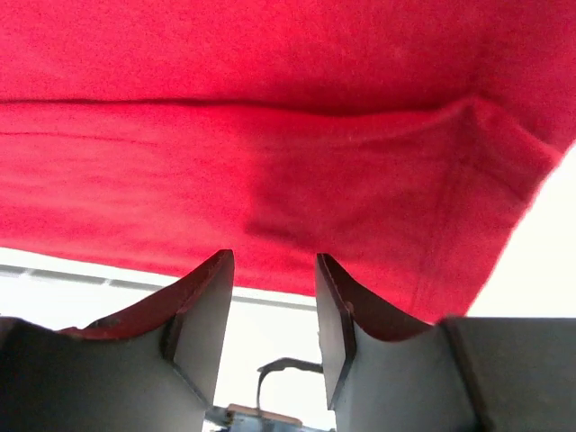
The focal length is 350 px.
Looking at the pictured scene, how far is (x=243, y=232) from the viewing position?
6.41 inches

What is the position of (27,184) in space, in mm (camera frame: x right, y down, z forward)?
(-126, -18, 168)

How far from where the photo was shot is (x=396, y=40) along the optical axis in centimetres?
9.3

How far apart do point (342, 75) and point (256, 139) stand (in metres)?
0.037

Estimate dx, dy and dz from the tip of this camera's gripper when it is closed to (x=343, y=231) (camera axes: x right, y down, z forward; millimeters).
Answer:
(30, -12, 3)

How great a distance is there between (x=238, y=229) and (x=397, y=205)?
7.1 centimetres

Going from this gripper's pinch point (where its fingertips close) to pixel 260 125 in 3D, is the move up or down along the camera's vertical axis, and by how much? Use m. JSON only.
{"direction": "up", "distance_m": 0.049}

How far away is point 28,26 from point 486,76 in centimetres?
13.8

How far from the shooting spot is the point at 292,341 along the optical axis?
29.1 cm

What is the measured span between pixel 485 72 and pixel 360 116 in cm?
3.6

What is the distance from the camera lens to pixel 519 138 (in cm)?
10.3

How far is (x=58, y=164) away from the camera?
0.156 metres

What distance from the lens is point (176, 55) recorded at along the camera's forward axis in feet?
0.351

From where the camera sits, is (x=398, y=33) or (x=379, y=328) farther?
(x=398, y=33)

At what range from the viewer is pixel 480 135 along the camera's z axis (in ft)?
0.349

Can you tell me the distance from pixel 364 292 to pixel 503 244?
2.87 inches

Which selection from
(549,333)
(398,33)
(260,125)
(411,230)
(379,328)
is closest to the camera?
(549,333)

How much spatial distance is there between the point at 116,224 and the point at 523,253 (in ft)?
0.610

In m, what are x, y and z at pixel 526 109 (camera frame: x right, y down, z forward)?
(0.067, -0.032, 0.098)

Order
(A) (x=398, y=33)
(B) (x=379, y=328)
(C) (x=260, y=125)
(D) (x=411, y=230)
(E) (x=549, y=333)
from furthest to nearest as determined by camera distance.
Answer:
1. (D) (x=411, y=230)
2. (C) (x=260, y=125)
3. (A) (x=398, y=33)
4. (B) (x=379, y=328)
5. (E) (x=549, y=333)

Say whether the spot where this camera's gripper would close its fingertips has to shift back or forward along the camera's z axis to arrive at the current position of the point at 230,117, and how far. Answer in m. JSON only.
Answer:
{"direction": "back", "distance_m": 0.030}

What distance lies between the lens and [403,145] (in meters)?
0.115

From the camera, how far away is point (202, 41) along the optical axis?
102mm

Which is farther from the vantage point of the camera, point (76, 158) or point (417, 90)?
point (76, 158)

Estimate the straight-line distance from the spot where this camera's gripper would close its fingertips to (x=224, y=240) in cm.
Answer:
3.2

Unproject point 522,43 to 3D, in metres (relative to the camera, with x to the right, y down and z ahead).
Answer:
(0.058, -0.044, 0.087)

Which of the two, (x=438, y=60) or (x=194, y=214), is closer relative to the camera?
(x=438, y=60)
